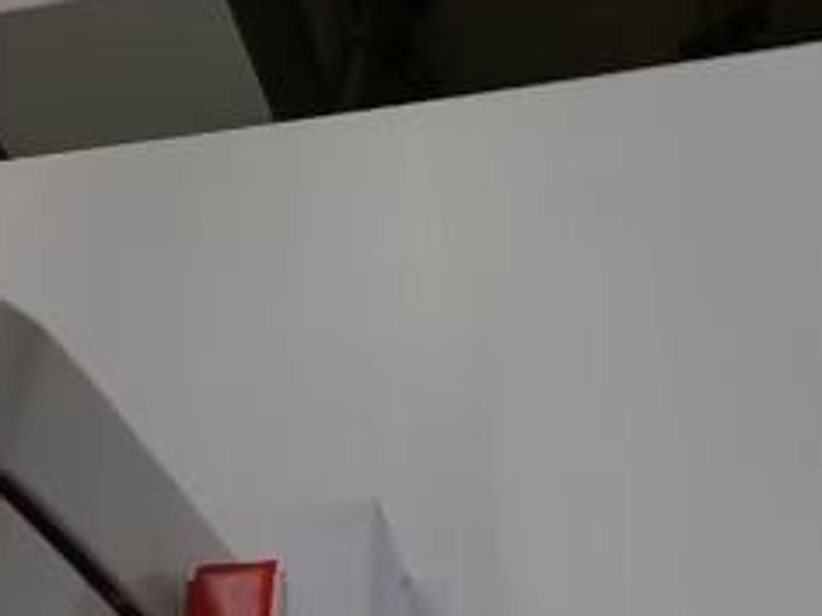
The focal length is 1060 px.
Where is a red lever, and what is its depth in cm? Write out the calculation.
Pixel: (232, 600)
Edge pixels: (187, 598), (278, 598)
Apparent size = 278 - 187 = 91 px
True size ≈ 2.1 cm
Depth = focal length × true size / apparent size = 1060 × 2.1 / 91 = 24.5 cm
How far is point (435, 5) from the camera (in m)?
2.002
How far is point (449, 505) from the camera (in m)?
0.397
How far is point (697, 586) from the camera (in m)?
0.358
